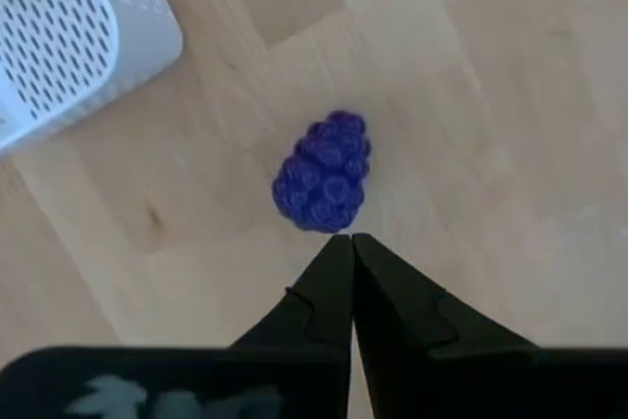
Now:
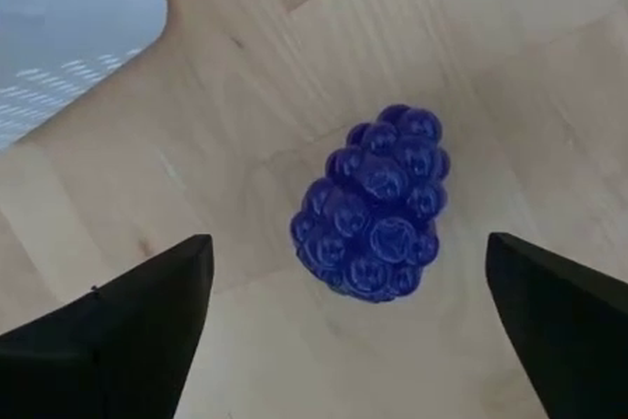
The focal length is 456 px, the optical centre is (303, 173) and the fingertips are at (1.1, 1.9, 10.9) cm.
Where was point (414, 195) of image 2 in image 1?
[349, 165]
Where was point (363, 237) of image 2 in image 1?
[319, 189]
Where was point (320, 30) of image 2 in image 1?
[288, 61]
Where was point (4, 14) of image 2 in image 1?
[121, 53]
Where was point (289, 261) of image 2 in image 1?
[264, 219]
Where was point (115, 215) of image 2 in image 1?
[131, 190]
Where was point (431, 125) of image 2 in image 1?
[359, 123]
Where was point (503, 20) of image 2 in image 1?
[402, 60]
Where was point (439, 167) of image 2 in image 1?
[364, 148]
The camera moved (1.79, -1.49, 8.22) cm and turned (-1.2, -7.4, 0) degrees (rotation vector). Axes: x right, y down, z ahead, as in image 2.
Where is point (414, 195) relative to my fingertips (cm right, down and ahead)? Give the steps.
In image 1: (349, 165)
Lens distortion: small
Without the rotation = (349, 165) rotated by (1.2, 7.4, 0) degrees = (410, 155)
Parallax in y = 155 − 195 = -40 px
Pixels from centre = 155 − 173 = -18 px
Depth = (focal length × move down − pixels from centre × move ahead) / parallax = (456 × (-1.49) − (-18) × 8.22) / (-40) = (-679.44 − (-147.96)) / (-40) = -531.48 / (-40) = 13.3 cm
Right of the camera = (x − centre x) × depth / focal length = (414 − 303) × 13.3 / 456 = 3.2 cm
Down from the camera = (y − centre y) × depth / focal length = (195 − 173) × 13.3 / 456 = 0.6 cm
Offset = (right, down, depth) − fingertips = (3.2, 0.6, 13.3) − (1.1, 1.9, 10.9) = (2.1, -1.3, 2.4) cm
Would the fingertips close on that exact spot? no
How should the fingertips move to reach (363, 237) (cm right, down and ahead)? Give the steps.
In image 1: (319, 189)
Lens distortion: small
Without the rotation = (319, 189) rotated by (1.2, 7.4, 0) degrees = (379, 180)
Parallax in y = 180 − 237 = -57 px
Pixels from centre = 180 − 173 = 7 px
Depth = (focal length × move down − pixels from centre × move ahead) / parallax = (456 × (-1.49) − 7 × 8.22) / (-57) = (-679.44 − 57.54) / (-57) = -736.98 / (-57) = 12.9 cm
Right of the camera = (x − centre x) × depth / focal length = (363 − 303) × 12.9 / 456 = 1.7 cm
Down from the camera = (y − centre y) × depth / focal length = (237 − 173) × 12.9 / 456 = 1.8 cm
Offset = (right, down, depth) − fingertips = (1.7, 1.8, 12.9) − (1.1, 1.9, 10.9) = (0.6, -0.1, 2.0) cm
Would the fingertips close on that exact spot? no
